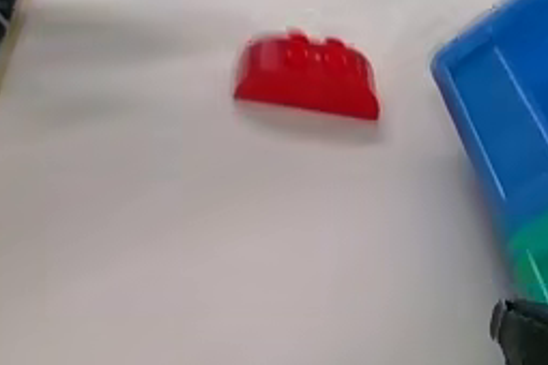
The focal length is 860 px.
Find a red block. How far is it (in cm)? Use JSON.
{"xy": [291, 69], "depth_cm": 34.5}
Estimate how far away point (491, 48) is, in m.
0.319
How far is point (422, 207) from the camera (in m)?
0.309
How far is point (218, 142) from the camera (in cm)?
32.7
